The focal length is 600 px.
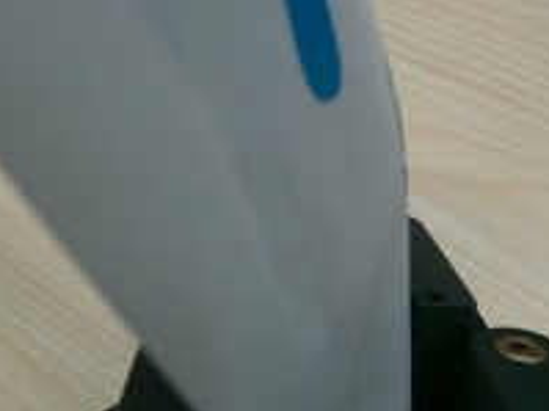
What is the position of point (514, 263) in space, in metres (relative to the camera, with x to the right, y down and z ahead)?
(0.068, 0.017, 0.172)

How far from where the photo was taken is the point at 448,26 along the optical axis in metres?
0.234

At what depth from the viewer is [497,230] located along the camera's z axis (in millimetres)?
178

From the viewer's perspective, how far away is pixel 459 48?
0.226m

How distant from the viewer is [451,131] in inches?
7.91

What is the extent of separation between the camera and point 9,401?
0.466ft

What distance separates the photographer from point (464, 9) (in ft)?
0.790

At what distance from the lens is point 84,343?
0.497 ft

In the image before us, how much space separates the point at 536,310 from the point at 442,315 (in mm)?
100

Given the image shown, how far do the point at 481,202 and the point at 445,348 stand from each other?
4.50 inches

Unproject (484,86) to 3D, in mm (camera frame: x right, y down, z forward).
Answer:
(74, -42, 215)

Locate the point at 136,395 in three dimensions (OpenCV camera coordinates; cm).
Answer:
(-1.5, 2.1, 6.6)

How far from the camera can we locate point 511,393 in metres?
0.065

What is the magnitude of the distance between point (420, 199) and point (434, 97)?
0.046 m

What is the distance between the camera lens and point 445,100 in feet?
0.686

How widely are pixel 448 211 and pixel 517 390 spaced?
0.120 meters
